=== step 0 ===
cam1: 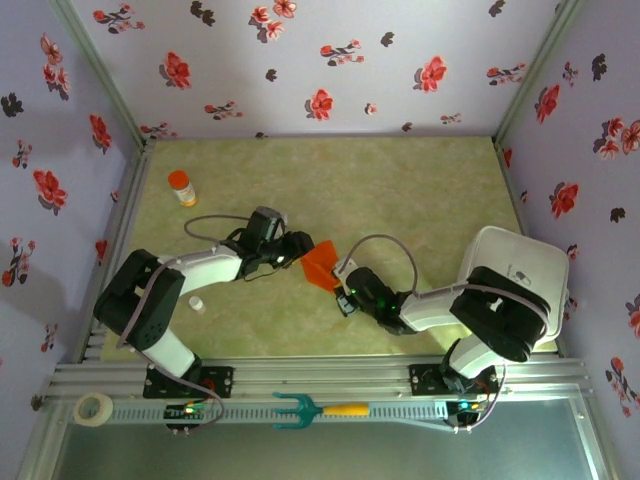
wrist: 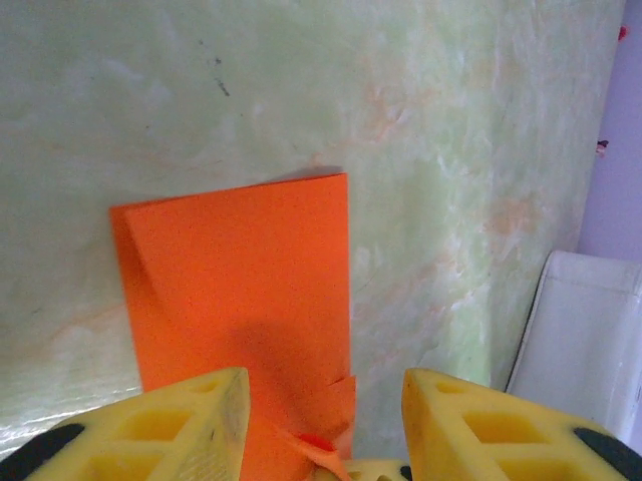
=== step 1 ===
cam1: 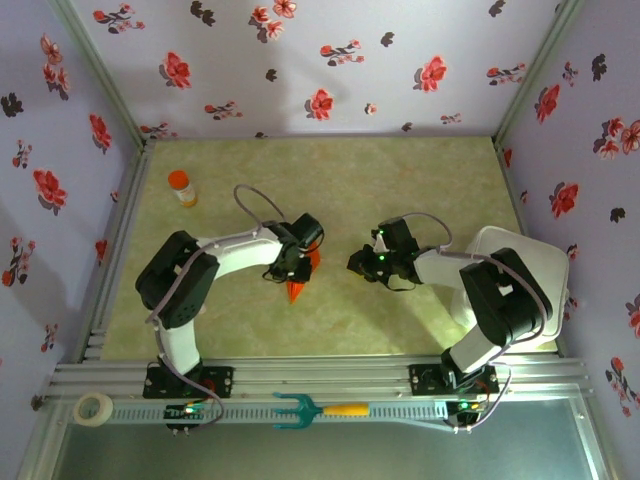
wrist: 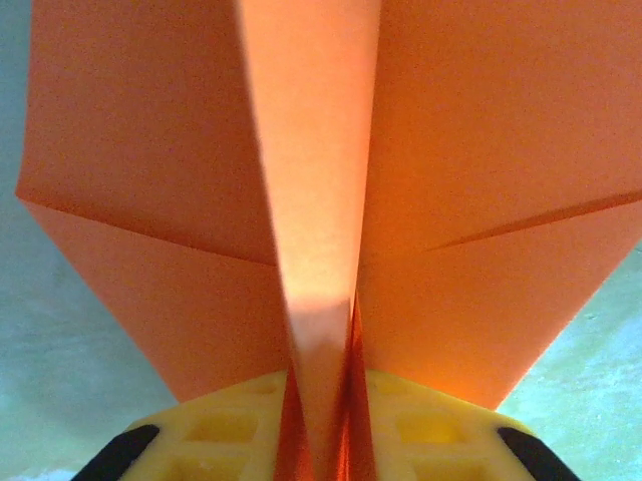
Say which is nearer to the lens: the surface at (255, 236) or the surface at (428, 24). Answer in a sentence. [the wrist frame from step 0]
The surface at (255, 236) sits closer.
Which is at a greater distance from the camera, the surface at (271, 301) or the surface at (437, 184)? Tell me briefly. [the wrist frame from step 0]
The surface at (437, 184), I'd say.
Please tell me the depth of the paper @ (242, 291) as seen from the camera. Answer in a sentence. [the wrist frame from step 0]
The paper @ (242, 291) sits about 5.7 in away.
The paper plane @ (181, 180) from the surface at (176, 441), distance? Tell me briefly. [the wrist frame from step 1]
Looks like 1.8 in.
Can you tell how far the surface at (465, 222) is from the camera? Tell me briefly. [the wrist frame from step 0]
About 10.9 in from the camera.
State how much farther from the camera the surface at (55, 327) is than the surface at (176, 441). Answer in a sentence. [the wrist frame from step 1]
Depth difference is 1.0 in.
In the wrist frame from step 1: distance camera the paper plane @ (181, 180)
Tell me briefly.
Approximately 2.9 in.
